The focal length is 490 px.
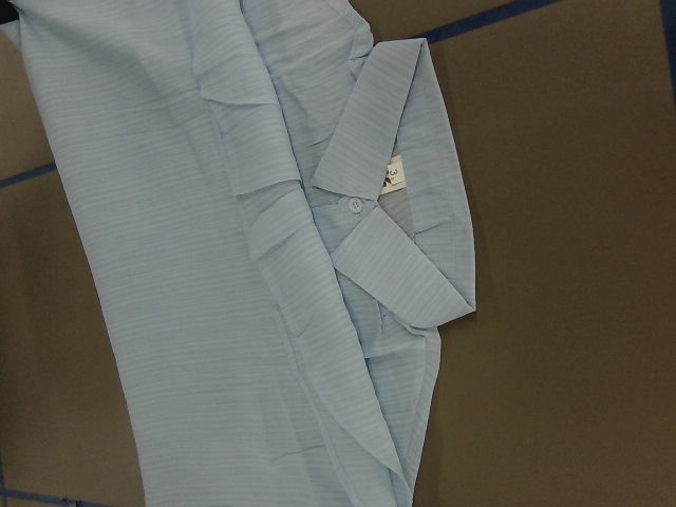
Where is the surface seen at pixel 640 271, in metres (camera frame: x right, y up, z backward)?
(0.191, -0.013, -0.309)

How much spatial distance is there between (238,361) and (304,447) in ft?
0.317

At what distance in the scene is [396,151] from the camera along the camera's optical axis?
1.223 feet

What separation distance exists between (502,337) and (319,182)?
18.6cm

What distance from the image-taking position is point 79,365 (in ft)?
1.806

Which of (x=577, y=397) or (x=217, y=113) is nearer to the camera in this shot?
(x=577, y=397)

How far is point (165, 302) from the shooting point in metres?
0.484

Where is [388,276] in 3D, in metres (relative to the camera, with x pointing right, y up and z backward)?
(0.038, -0.019, -0.379)

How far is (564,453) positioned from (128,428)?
42.6 cm

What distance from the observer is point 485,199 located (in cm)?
34.8

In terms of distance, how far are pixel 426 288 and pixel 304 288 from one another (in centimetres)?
10.5

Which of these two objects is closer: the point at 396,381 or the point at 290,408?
the point at 396,381

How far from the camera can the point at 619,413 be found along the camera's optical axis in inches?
12.53

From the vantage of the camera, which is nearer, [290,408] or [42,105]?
[290,408]

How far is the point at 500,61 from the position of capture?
338 mm

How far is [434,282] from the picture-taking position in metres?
0.360

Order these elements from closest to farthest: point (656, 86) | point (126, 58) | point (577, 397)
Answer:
1. point (656, 86)
2. point (577, 397)
3. point (126, 58)

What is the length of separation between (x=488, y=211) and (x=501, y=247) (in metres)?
0.027

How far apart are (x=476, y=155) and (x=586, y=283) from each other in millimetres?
114

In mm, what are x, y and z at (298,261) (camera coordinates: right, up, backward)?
(-35, -8, -413)

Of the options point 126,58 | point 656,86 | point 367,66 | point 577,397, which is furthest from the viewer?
point 126,58

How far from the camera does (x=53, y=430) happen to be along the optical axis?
0.578m

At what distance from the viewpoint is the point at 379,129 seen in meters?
0.376
